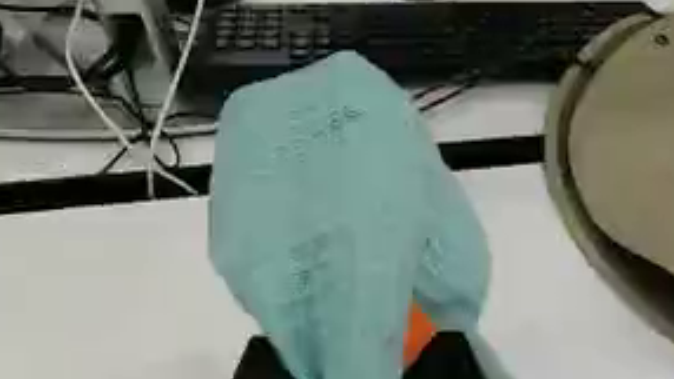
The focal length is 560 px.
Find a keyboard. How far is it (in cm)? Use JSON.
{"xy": [503, 41], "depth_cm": 47.1}
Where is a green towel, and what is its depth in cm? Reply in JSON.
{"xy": [345, 224], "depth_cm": 12.6}
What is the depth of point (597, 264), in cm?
35.5
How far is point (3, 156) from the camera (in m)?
0.415
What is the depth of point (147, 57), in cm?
41.5
